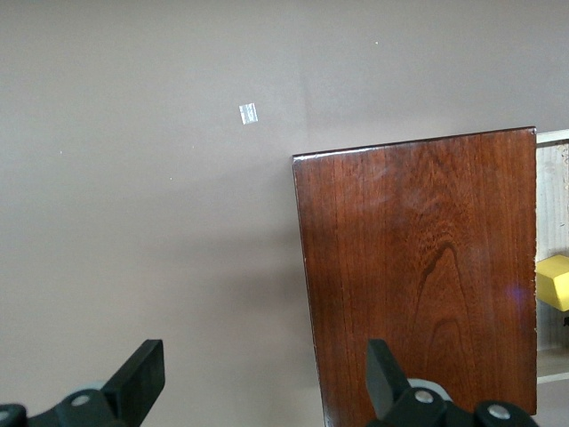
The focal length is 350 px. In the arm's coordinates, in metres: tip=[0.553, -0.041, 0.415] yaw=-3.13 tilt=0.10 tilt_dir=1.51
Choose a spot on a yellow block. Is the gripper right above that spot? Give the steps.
Yellow block: pixel (552, 277)
Spot straight below the gripper: (282, 207)
Gap right in the image ≈ 0.341 m
Gap up in the image ≈ -0.070 m
Image right, in the arm's axes = (cos(yaw), sin(yaw)) = (cos(-3.13), sin(-3.13)) = (-1.000, -0.012)
Image up, in the arm's axes = (-sin(yaw), cos(yaw)) = (0.012, -1.000)
Move = gap right × image right + gap up × image up = 0.341 × (-1.000, -0.012) + (-0.070) × (0.012, -1.000) = (-0.342, 0.066) m
New position = tip + move = (0.553, -0.041) + (-0.342, 0.066) = (0.211, 0.025) m
Length of the move = √((-0.342)² + 0.066²) = 0.348 m
Lined up (within 0.02 m)? 0.348 ≥ 0.02, so no
